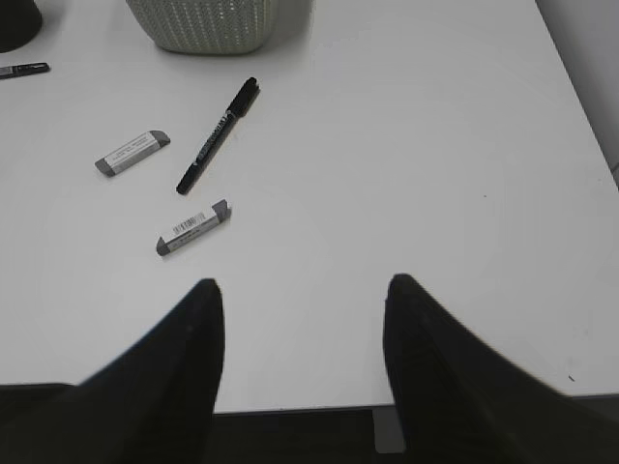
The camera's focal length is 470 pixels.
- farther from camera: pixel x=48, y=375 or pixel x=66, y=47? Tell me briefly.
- The more distant is pixel x=66, y=47.
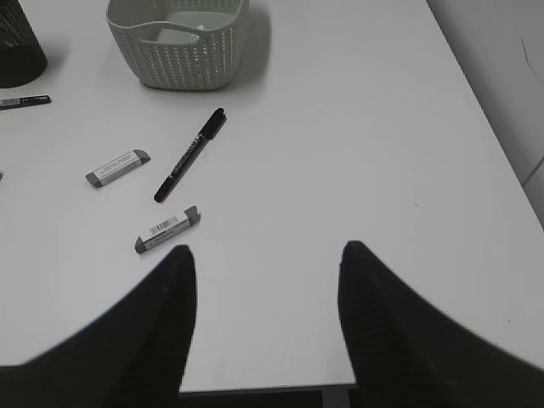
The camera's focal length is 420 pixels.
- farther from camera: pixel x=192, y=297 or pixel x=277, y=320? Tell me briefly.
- The more distant is pixel x=277, y=320.
